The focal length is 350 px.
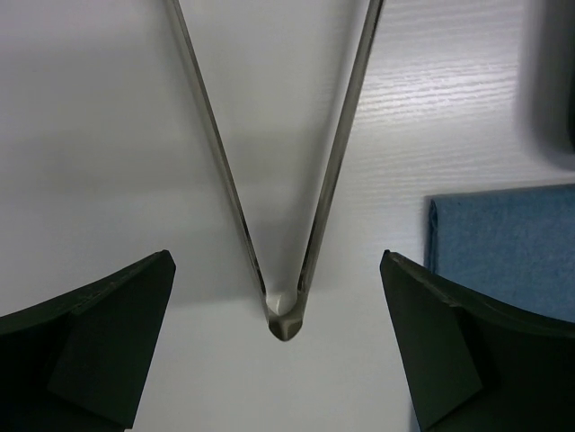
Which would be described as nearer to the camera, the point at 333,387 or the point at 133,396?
the point at 133,396

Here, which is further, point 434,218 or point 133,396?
point 434,218

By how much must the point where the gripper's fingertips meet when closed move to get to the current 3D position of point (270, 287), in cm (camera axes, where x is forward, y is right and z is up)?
(7.1, -0.6, -2.6)

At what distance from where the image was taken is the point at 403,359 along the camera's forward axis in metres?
0.124

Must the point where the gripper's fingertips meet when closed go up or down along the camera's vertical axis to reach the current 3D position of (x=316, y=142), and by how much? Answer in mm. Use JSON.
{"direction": "up", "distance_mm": 58}

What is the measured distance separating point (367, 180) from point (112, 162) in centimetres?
14.1

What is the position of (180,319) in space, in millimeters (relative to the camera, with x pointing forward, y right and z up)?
(226, -71, -67)

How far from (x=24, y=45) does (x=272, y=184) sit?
0.139 metres

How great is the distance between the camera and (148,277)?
0.127m

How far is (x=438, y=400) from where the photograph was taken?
0.310 ft

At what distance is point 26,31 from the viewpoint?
16.9 cm

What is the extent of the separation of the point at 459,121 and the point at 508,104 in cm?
2.7

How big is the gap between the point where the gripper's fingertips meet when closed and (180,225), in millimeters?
81

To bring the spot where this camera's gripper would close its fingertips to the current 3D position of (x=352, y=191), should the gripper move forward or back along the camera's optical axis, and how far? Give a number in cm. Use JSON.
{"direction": "forward", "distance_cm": 5.2}

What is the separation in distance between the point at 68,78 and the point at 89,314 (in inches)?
5.56

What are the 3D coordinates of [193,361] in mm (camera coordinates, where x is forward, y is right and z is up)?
(237, -66, -98)

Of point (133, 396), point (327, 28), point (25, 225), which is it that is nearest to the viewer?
point (133, 396)

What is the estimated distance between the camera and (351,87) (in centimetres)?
18.2

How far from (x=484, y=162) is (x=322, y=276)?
0.377 feet

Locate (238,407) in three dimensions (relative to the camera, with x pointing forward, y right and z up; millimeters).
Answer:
(253, -38, -138)

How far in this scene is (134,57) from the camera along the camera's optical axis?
6.84 inches

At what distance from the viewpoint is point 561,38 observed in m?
0.177

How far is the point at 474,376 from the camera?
0.075 meters

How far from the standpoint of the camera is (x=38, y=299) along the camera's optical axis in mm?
217

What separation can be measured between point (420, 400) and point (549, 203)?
159mm

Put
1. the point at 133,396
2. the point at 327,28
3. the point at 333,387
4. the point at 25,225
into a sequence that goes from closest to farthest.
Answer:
the point at 133,396 < the point at 327,28 < the point at 25,225 < the point at 333,387

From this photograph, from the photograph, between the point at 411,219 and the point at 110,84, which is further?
the point at 411,219
